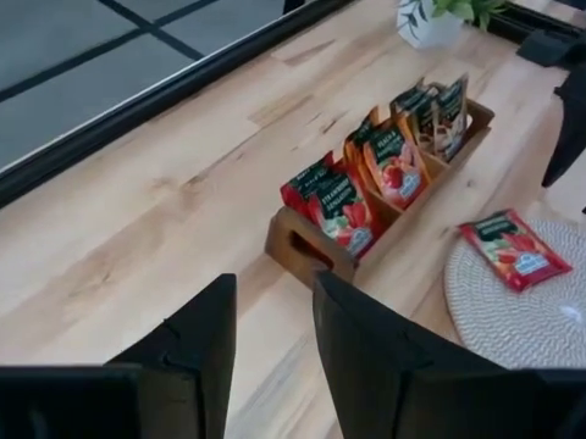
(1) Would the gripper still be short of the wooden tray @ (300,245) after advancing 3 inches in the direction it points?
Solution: yes
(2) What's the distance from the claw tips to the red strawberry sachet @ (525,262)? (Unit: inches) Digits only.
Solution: 12.7
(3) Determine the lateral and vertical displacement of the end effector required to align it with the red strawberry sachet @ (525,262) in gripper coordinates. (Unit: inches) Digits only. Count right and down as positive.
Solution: [9.1, 3.6]
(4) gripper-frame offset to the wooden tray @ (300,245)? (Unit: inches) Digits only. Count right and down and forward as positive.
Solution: [1.3, 2.5, 7.1]
